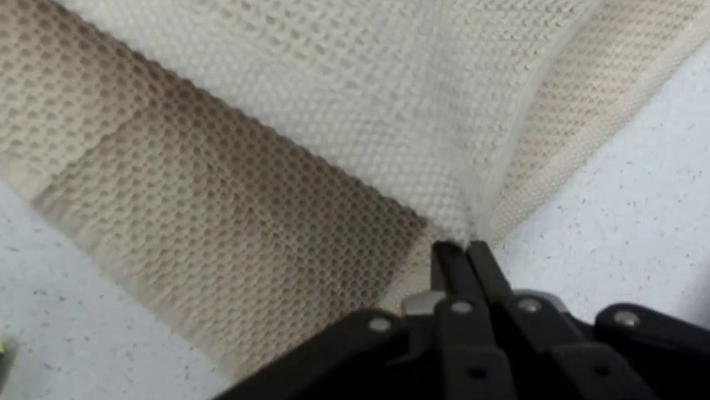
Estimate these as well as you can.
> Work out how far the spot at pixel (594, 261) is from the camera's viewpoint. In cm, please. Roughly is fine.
33
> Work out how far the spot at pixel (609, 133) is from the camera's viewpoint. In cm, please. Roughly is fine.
30
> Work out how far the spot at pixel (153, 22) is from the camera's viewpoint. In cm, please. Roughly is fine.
17
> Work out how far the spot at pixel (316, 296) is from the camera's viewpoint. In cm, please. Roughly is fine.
27
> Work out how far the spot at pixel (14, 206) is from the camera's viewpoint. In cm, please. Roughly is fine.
22
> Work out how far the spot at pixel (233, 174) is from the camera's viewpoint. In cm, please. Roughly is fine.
24
